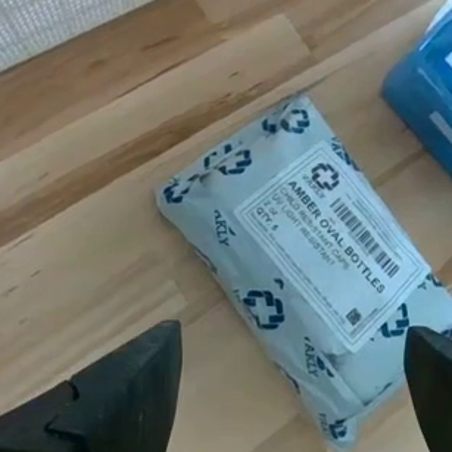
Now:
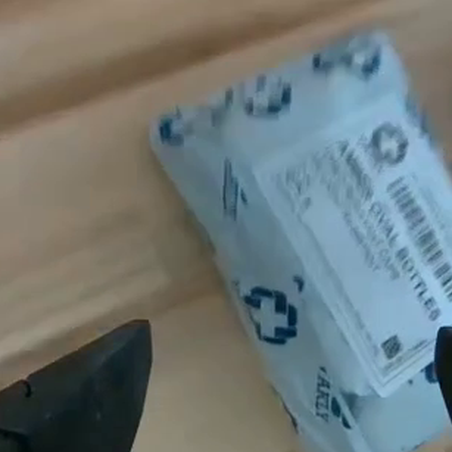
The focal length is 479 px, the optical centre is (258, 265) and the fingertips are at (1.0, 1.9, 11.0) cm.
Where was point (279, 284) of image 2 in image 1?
[266, 286]
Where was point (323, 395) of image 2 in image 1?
[310, 357]
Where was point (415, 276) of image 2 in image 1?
[361, 264]
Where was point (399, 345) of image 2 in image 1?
[359, 314]
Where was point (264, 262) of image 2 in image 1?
[253, 273]
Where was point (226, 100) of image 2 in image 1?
[205, 166]
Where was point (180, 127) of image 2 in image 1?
[178, 189]
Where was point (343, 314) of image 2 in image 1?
[315, 299]
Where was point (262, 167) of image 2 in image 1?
[239, 208]
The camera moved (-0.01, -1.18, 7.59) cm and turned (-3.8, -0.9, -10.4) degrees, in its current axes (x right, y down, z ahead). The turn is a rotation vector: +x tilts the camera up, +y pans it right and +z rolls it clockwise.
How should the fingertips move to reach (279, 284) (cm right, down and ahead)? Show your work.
Match in image 1: (266, 286)
Lens distortion: small
Without the rotation = (266, 286) rotated by (3.8, 0.9, 10.4) degrees = (272, 256)
Disparity in y = 256 − 284 = -28 px
Pixels from centre = 256 − 265 = -9 px
Depth = (focal length × move down − pixels from centre × move ahead) ÷ disparity = (479 × (-1.18) − (-9) × 7.59) ÷ (-28) = (-565.22 − (-68.31)) ÷ (-28) = -496.91 ÷ (-28) = 17.7 cm
Right of the camera = (x − centre x) × depth ÷ focal length = (279 − 258) × 17.7 ÷ 479 = 0.8 cm
Down from the camera = (y − centre y) × depth ÷ focal length = (284 − 265) × 17.7 ÷ 479 = 0.7 cm
Offset = (right, down, depth) − fingertips = (0.8, 0.7, 17.7) − (1.0, 1.9, 11.0) = (-0.2, -1.2, 6.7) cm
Is that point where the fingertips would close? no
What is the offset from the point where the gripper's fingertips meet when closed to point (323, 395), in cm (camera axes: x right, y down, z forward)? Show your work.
Match in image 1: (310, 357)
Lens distortion: small
Without the rotation = (310, 357) rotated by (3.8, 0.9, 10.4) degrees = (303, 333)
Disparity in y = 333 − 395 = -62 px
Pixels from centre = 333 − 265 = 68 px
Depth = (focal length × move down − pixels from centre × move ahead) ÷ disparity = (479 × (-1.18) − 68 × 7.59) ÷ (-62) = (-565.22 − 516.12) ÷ (-62) = -1081.34 ÷ (-62) = 17.4 cm
Right of the camera = (x − centre x) × depth ÷ focal length = (323 − 258) × 17.4 ÷ 479 = 2.4 cm
Down from the camera = (y − centre y) × depth ÷ focal length = (395 − 265) × 17.4 ÷ 479 = 4.7 cm
Offset = (right, down, depth) − fingertips = (2.4, 4.7, 17.4) − (1.0, 1.9, 11.0) = (1.4, 2.8, 6.4) cm
Is that point where the fingertips would close? no
